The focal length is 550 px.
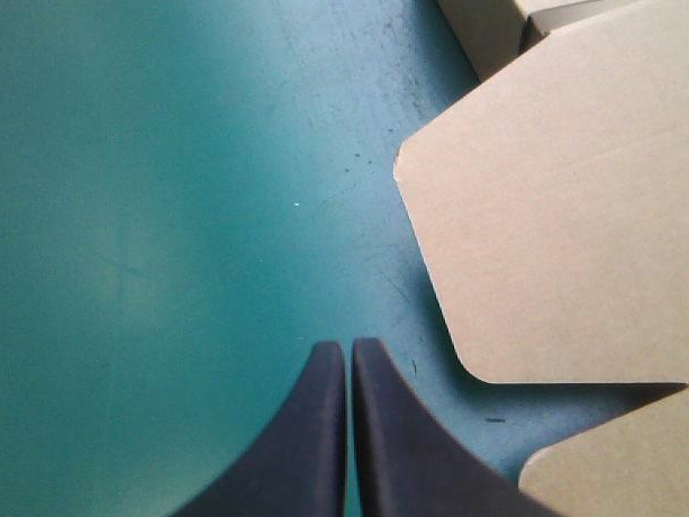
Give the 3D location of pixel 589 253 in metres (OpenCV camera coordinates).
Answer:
(0.114, -0.003, 0.262)

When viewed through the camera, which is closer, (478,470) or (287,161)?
(478,470)

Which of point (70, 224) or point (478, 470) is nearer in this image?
point (478, 470)

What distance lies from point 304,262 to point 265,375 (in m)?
0.07

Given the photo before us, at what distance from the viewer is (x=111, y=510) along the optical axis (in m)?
0.32

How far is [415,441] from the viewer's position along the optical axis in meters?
0.08

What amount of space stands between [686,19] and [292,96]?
0.24 m

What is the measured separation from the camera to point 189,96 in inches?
16.07

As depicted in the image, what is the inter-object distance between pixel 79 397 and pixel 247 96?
9.03 inches

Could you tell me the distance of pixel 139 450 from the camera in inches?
12.80

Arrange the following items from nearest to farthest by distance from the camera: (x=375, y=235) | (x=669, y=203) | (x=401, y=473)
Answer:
(x=401, y=473) < (x=669, y=203) < (x=375, y=235)

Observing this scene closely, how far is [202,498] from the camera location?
0.07 metres

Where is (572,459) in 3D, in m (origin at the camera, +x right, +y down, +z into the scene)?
(0.114, 0.100, 0.285)

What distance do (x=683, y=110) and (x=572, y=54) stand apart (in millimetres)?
56

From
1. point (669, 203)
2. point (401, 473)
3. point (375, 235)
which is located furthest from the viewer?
point (375, 235)

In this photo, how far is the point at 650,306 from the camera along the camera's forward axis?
25.7cm

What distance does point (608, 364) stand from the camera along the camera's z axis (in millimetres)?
263

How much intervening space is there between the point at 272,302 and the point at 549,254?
0.542 ft

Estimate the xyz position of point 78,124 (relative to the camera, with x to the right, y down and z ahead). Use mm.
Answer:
(-198, -100, 412)

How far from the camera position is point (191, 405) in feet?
1.08

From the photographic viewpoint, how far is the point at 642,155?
0.848 feet

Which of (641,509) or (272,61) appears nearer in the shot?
(641,509)

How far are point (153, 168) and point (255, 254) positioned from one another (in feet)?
0.34
